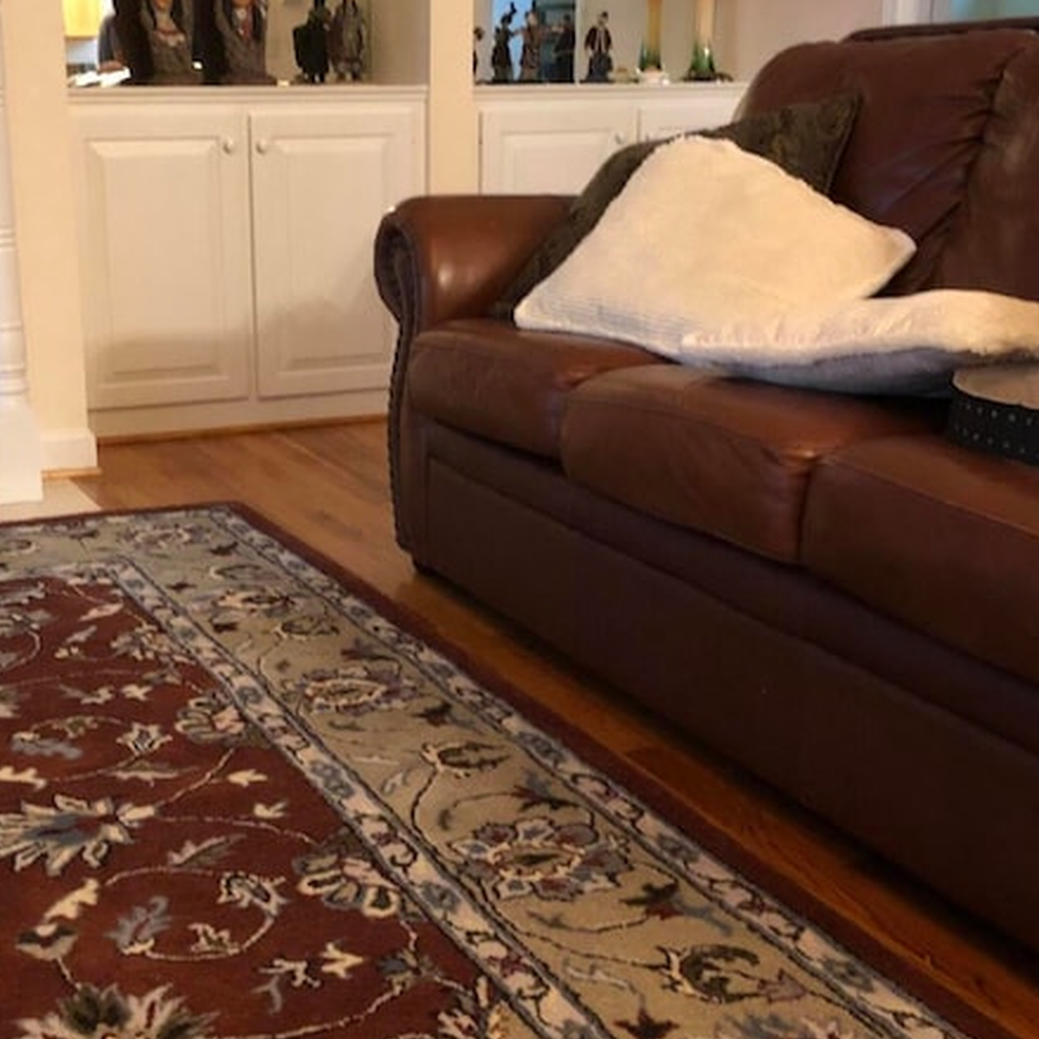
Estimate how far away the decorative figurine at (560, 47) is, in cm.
479.3
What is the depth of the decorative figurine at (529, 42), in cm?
478.1
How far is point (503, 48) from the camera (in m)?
4.742
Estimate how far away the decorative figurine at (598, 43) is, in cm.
481.1
